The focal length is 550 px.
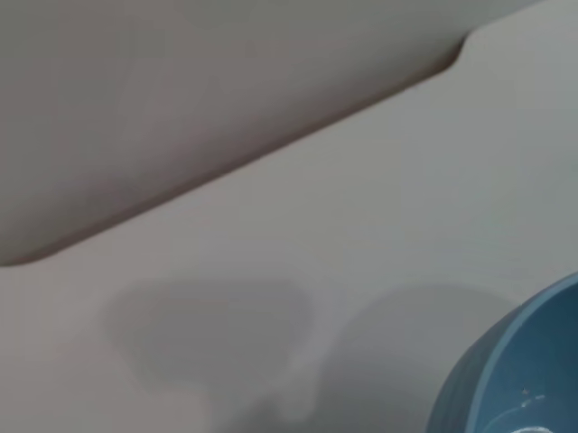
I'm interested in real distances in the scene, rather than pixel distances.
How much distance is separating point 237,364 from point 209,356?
0.049 feet

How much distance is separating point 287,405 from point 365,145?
0.175 metres

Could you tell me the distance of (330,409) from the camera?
0.274 m

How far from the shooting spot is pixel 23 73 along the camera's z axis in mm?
240

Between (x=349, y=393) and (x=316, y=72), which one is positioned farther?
(x=316, y=72)

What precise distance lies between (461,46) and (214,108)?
0.223 m

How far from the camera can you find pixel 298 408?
0.896 ft

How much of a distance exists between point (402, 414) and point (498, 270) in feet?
0.343

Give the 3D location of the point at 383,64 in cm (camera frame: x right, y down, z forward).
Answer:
(7.1, -10.9, 39.1)

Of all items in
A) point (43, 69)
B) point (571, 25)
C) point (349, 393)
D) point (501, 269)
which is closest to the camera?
point (43, 69)

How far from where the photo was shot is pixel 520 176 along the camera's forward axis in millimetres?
358

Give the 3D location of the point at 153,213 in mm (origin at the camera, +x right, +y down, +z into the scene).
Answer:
(-77, -3, 327)

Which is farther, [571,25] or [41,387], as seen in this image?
[571,25]

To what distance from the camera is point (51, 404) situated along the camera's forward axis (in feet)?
0.875

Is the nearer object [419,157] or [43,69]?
[43,69]

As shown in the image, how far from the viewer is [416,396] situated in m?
0.280

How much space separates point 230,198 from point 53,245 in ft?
0.366

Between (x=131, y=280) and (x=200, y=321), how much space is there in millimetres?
45

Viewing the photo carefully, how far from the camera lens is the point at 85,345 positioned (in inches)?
11.11

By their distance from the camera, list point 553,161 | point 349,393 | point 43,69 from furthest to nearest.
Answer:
point 553,161
point 349,393
point 43,69

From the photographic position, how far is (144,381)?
0.902 ft

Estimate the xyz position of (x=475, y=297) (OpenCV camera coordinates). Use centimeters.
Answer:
(10.8, 4.4, 31.1)

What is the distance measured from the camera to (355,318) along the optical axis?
0.299m
